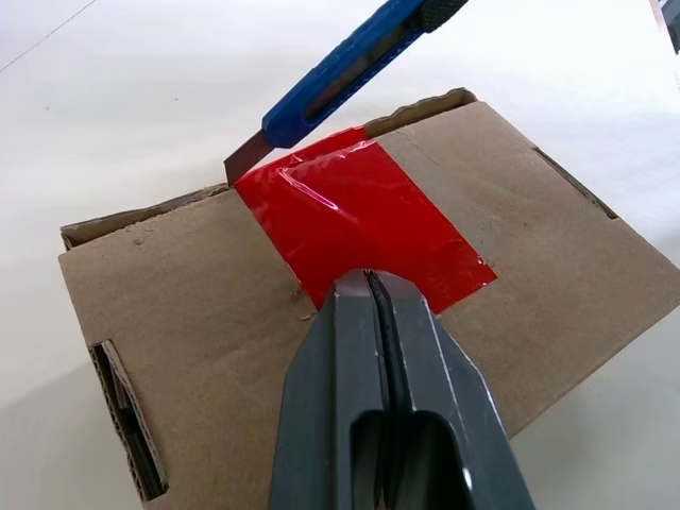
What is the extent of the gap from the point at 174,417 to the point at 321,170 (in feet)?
0.266

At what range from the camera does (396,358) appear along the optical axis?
6.5cm

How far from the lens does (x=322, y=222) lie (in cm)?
12.0

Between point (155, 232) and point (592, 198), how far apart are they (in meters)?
0.136

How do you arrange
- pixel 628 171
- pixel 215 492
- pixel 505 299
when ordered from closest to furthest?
1. pixel 215 492
2. pixel 505 299
3. pixel 628 171

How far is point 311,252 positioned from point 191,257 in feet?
0.104

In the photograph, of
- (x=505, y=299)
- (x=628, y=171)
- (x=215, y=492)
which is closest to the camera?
(x=215, y=492)

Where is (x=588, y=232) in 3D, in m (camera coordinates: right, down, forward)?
(0.077, -0.008, 0.127)

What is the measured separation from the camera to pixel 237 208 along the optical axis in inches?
4.79

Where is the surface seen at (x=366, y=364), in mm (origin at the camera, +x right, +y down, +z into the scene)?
(4, 16, 63)

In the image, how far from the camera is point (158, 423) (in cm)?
8.6

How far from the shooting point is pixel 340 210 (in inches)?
4.85

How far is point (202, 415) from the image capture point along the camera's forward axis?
0.088m

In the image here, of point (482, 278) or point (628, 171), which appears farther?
point (628, 171)

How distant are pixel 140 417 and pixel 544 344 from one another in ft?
0.313

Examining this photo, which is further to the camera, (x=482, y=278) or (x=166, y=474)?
(x=482, y=278)

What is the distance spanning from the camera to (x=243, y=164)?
12.7cm

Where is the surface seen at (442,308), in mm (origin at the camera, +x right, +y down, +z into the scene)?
(27, 13, 108)

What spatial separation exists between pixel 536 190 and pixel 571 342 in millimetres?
54

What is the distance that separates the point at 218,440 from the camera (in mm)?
85

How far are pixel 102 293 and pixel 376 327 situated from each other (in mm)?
72

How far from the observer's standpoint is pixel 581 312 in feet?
0.360

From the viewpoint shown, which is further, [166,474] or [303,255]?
[303,255]
